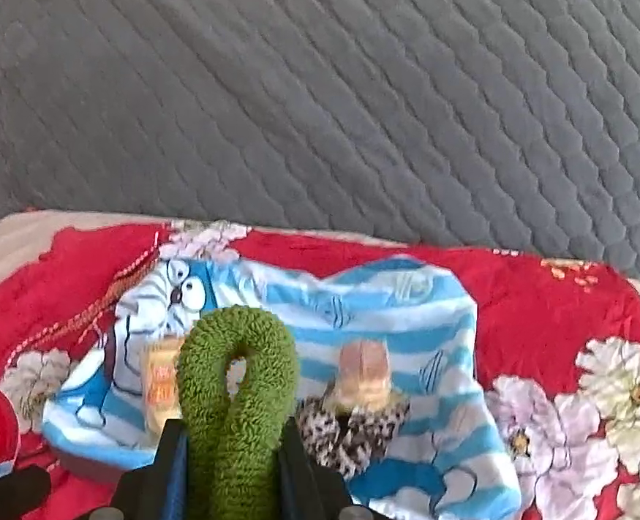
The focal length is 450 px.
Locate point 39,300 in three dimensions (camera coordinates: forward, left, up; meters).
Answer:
(0.383, 0.276, -0.035)

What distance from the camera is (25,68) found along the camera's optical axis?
0.529 m

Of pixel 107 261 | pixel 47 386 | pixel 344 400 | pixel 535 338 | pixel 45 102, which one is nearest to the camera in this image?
pixel 344 400

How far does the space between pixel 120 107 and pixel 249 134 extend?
18.5 centimetres

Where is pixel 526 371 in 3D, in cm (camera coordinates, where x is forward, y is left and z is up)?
(32.7, -16.9, -8.2)

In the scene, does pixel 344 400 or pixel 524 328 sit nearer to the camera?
pixel 344 400

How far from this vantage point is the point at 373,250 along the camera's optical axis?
1.545ft

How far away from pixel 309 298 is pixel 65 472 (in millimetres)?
231

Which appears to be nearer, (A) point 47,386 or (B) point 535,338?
(A) point 47,386

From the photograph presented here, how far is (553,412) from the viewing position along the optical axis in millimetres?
288

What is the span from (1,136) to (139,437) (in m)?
0.598

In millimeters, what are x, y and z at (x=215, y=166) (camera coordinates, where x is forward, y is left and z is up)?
(564, 131, 123)

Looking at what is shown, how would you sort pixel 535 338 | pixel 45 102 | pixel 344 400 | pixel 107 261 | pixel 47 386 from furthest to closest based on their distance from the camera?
pixel 45 102
pixel 107 261
pixel 535 338
pixel 47 386
pixel 344 400

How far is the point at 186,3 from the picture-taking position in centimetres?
47.7

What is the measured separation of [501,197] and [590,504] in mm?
387

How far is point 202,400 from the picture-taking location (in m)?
0.102

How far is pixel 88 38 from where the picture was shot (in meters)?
0.507

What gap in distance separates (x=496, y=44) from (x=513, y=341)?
1.105 ft

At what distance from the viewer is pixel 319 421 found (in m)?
0.254

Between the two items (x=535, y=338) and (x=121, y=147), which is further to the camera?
(x=121, y=147)

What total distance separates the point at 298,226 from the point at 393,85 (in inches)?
8.49

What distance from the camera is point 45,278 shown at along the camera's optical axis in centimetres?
41.9

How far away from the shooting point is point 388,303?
34.9 centimetres
